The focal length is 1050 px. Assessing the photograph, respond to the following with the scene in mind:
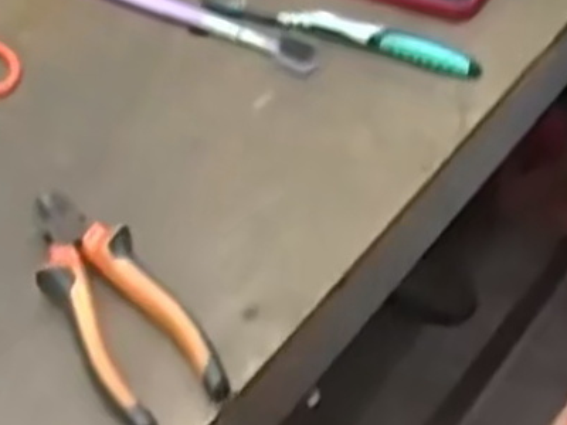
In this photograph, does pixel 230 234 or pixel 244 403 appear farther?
pixel 230 234

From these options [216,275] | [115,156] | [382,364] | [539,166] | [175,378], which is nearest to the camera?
[175,378]

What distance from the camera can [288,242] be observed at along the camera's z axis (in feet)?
1.800

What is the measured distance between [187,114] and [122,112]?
0.129 feet

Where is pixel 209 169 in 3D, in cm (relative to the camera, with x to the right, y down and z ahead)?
(-4.2, -2.4, 59.1)

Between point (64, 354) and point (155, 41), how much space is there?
0.753ft

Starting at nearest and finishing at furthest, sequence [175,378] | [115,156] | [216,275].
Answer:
[175,378] < [216,275] < [115,156]

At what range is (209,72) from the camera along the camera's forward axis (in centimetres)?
63.5

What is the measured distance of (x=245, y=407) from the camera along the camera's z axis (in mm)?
508

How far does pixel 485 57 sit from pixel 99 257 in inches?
10.33

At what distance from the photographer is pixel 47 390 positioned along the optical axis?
0.497m

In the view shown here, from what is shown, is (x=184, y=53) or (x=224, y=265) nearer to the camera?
(x=224, y=265)

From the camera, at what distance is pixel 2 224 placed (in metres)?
0.561

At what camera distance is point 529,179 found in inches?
54.01

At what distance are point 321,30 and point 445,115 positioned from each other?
0.100 meters

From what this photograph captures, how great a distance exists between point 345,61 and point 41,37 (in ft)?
0.645

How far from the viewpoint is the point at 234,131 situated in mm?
606

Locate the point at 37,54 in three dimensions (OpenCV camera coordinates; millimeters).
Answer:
(-155, -99, 657)

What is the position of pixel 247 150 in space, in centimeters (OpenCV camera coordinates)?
(-2.1, -3.5, 59.6)

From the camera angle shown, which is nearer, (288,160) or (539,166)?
(288,160)

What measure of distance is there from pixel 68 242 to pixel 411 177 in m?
0.185

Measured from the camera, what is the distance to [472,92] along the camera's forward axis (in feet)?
2.002

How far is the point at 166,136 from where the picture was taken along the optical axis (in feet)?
1.996
